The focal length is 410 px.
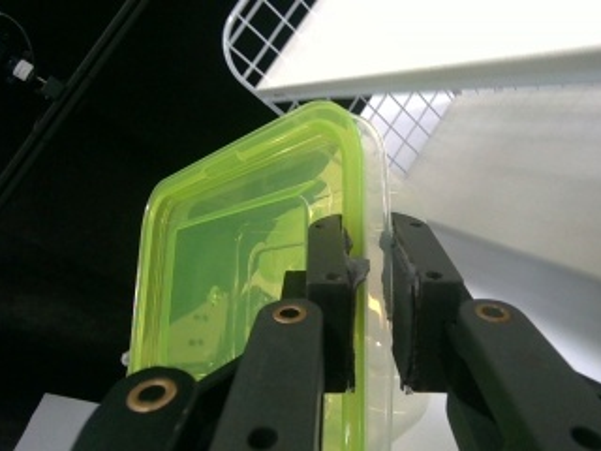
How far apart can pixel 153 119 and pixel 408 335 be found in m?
1.188

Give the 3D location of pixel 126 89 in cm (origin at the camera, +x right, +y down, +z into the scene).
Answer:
(-45.0, -35.5, 109.3)

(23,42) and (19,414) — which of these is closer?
(23,42)

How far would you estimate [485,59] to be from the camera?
0.445ft

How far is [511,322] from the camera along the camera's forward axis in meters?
0.067

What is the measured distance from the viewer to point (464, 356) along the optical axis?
2.57 inches

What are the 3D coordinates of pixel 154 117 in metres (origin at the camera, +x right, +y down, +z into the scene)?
(-0.397, -0.296, 1.148)

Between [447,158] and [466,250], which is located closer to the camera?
[466,250]

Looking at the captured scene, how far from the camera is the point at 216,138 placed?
1239 millimetres

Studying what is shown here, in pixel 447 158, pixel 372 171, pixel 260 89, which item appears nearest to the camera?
pixel 372 171

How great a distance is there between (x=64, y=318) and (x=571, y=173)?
126.2 centimetres

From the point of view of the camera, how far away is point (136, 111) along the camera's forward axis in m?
1.119

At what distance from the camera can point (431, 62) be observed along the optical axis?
160mm

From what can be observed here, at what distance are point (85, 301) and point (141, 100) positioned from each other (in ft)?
1.897

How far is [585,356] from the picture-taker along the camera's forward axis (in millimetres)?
243

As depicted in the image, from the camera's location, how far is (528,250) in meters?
0.290

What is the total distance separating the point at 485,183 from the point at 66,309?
1.178 meters

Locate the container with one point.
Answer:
(252, 273)
